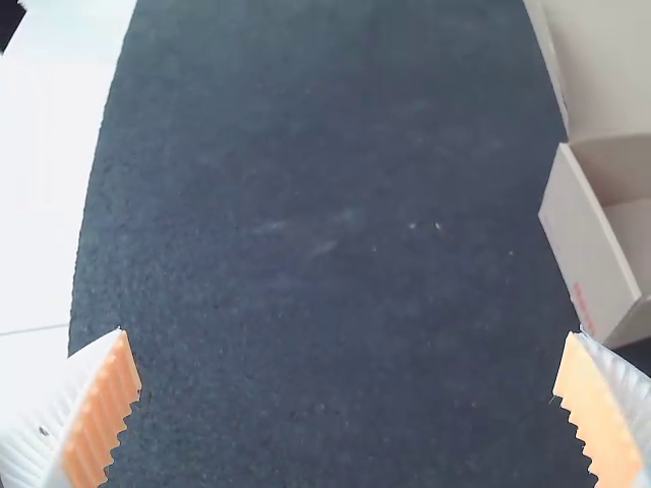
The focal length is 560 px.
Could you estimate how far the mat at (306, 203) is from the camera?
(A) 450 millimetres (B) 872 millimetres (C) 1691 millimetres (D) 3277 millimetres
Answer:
A
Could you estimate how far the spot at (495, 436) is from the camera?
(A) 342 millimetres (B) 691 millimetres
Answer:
A
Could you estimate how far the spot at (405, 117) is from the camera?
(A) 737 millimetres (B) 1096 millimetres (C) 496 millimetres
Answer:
C
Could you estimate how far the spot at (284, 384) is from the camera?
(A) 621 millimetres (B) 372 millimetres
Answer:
B
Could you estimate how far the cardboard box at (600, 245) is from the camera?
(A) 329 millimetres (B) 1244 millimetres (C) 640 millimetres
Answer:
A
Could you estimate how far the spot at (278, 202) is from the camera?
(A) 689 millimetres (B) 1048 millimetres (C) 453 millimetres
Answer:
C
